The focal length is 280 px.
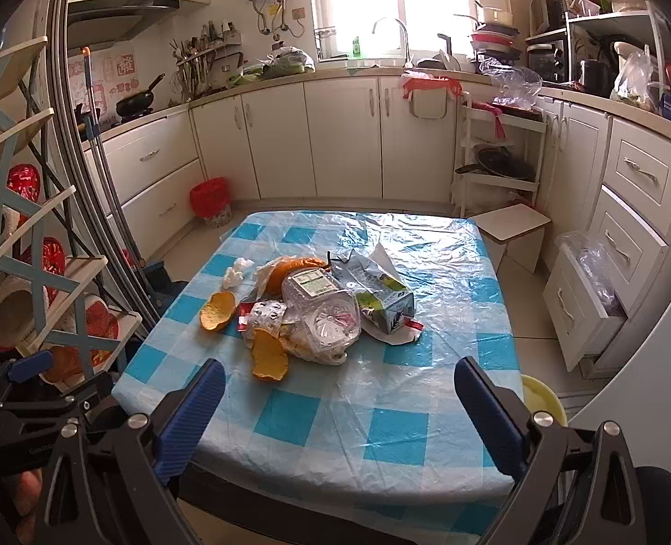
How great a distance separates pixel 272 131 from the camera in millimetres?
1345

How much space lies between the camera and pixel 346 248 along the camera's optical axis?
1.503ft

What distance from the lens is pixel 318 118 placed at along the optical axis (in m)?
1.25

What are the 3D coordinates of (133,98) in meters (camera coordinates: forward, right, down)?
(1.080, -1.165, -1.020)

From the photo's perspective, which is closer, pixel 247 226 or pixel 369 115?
pixel 247 226

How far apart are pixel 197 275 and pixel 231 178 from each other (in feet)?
4.36

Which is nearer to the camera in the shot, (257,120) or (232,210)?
(257,120)

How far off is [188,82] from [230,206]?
42.26 inches

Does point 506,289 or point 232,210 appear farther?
point 232,210

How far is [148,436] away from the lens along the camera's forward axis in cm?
5.9

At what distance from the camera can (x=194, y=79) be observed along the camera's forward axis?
1497 mm

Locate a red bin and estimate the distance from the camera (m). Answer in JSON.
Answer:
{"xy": [210, 200], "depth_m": 1.445}

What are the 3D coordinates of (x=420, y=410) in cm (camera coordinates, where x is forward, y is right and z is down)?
(22.5, 7.7, 12.5)

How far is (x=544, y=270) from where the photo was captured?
96.5cm

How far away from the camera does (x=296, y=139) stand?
1349 millimetres

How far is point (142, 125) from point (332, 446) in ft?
5.11

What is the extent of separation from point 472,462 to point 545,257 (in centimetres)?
109.9

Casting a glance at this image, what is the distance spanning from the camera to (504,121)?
81.1 centimetres
